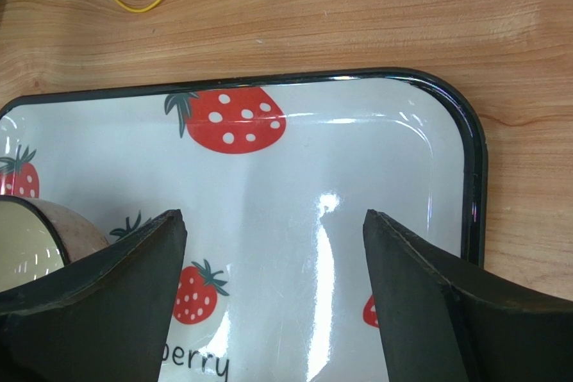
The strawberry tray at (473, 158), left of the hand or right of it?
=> The answer is right.
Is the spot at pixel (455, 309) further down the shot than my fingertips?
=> Yes.
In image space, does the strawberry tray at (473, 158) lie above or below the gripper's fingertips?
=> The strawberry tray at (473, 158) appears above the gripper's fingertips in the photo.
